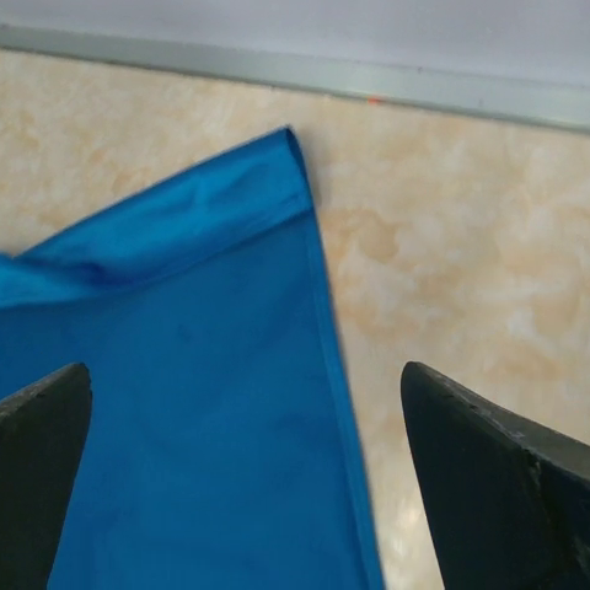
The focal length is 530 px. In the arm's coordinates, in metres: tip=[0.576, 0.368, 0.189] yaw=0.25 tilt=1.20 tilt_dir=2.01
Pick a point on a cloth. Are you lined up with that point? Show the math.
Cloth: pixel (170, 294)
Where the gripper would land if lowered vertically: (373, 412)
Offset right in the image ≈ -0.131 m
Offset up in the image ≈ 0.081 m
Image right, in the arm's axes = (cos(yaw), sin(yaw)) = (cos(0.25), sin(0.25)) = (0.969, 0.247)
Image up, in the arm's axes = (-sin(yaw), cos(yaw)) = (-0.247, 0.969)
Move = offset right × image right + offset up × image up = -0.131 × (0.969, 0.247) + 0.081 × (-0.247, 0.969) = (-0.147, 0.046) m
Target = tip + move = (0.576, 0.368) + (-0.147, 0.046) = (0.429, 0.414) m
Distance to move = √((-0.147)² + 0.046²) = 0.154 m
Lined up (within 0.02 m)? 0.154 ≥ 0.02, so no
